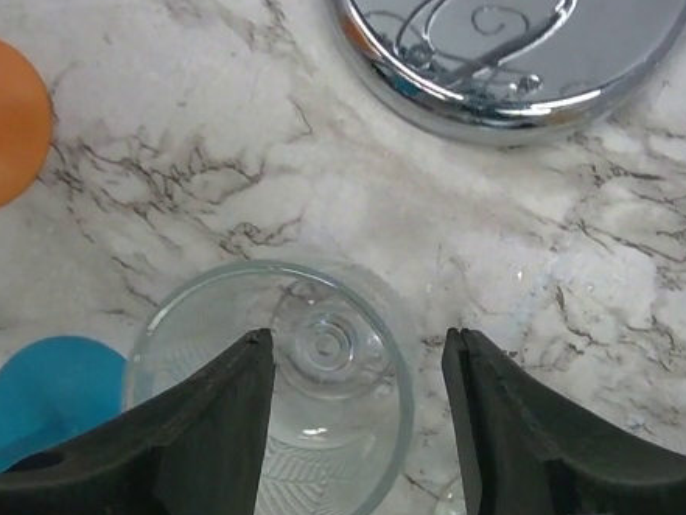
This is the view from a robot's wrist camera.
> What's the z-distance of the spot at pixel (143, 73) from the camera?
approx. 25.9 cm
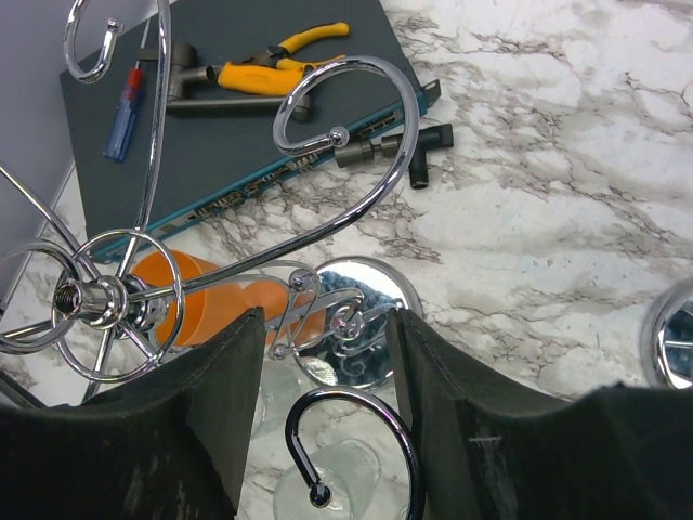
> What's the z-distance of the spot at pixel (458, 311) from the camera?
approx. 42.9 cm
